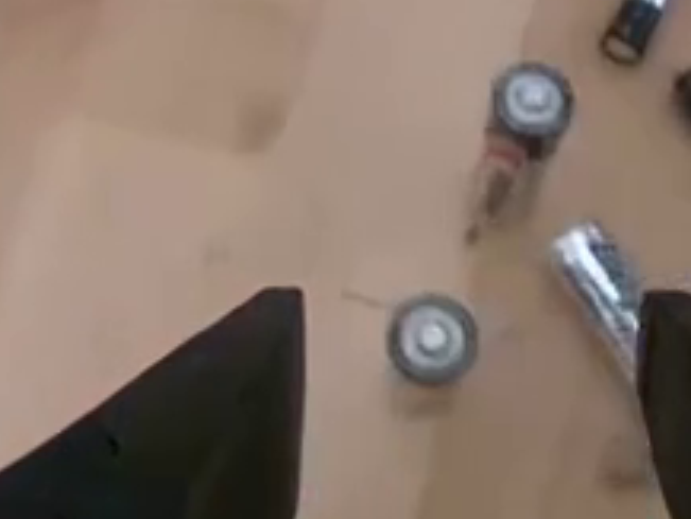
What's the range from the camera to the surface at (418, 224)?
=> 20.6 centimetres
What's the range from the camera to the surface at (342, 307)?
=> 20.1 centimetres
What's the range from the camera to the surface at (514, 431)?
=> 19.5 centimetres
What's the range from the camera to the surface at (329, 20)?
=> 21.8 centimetres
